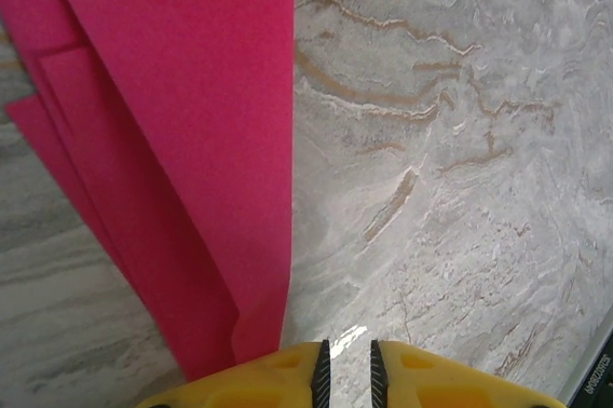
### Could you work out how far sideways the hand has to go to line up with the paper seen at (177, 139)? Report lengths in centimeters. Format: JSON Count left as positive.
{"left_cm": 2.8}

